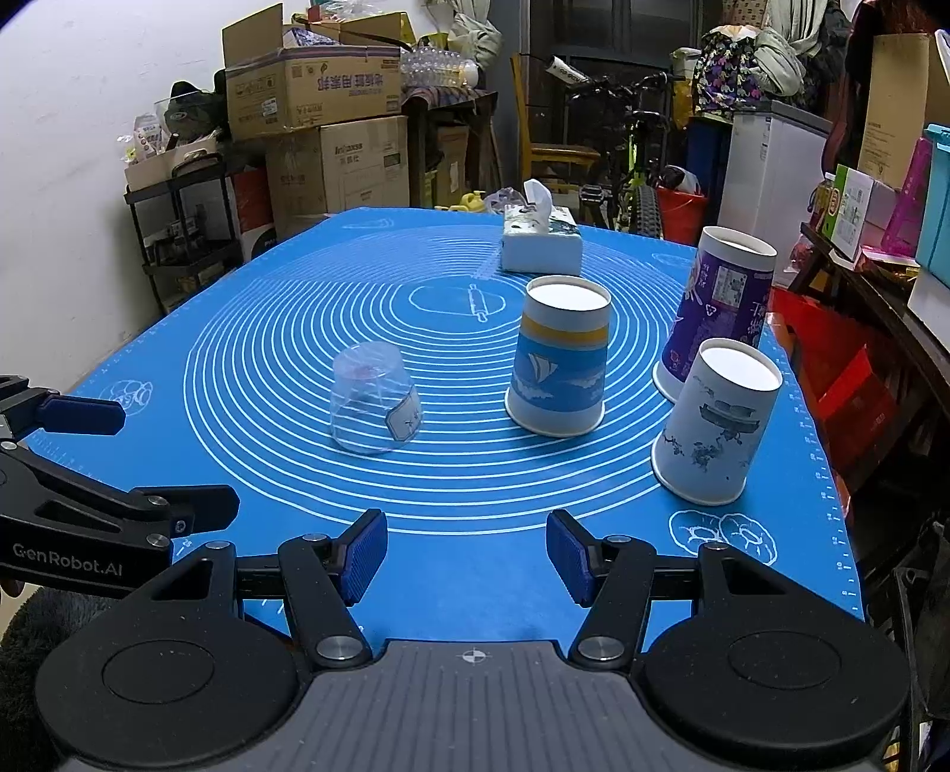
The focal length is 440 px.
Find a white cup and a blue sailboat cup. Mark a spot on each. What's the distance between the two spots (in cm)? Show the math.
White cup: at (707, 443), depth ~ 21.8 cm
Blue sailboat cup: at (559, 373), depth ~ 26.0 cm
Gap in the image plane ~ 8.6 cm
Depth gap = 26.0 - 21.8 = 4.2 cm
Distance = sqrt(gap in the image plane**2 + depth gap**2) = sqrt(8.6**2 + 4.2**2) = 9.6 cm
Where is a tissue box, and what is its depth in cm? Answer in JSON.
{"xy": [529, 250], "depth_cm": 47.4}
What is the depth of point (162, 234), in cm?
107.0
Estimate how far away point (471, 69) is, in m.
1.441
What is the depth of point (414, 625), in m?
0.186
